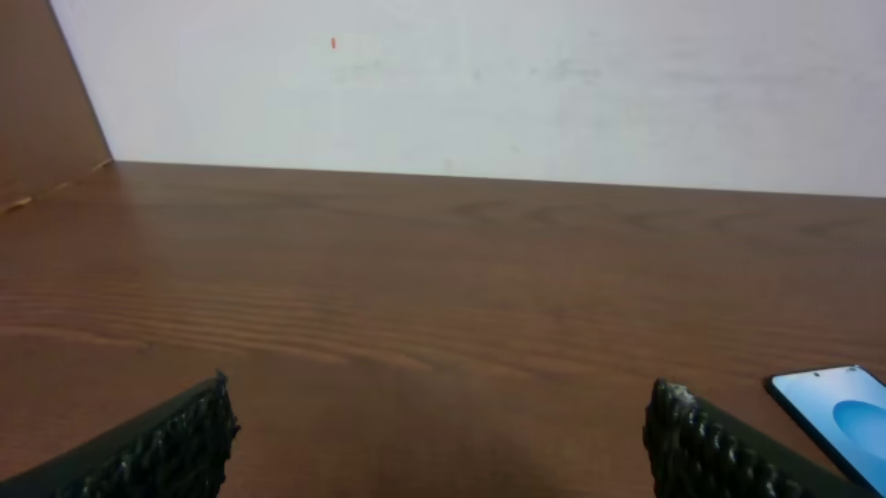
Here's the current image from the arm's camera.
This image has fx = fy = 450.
Operator: what is distance of the phone @ (832, 399) to the camera
Robot: roughly 11.4 inches
Operator: Camera view: the phone @ (832, 399) left or right of the gripper?
Robot: right
